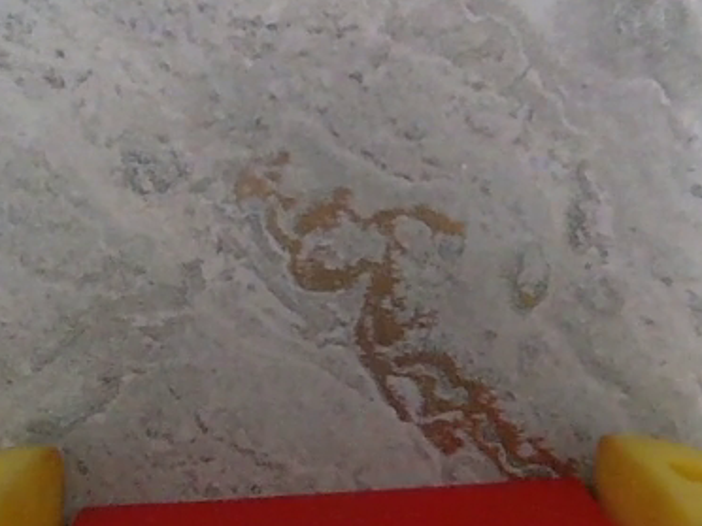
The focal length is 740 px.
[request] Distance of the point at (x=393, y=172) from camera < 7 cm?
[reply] no
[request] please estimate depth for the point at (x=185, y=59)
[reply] 8.4 cm
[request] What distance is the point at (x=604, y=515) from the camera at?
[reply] 9.1 cm
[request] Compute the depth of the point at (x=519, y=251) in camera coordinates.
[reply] 9.1 cm
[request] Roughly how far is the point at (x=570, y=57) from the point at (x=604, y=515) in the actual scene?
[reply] 5.4 cm
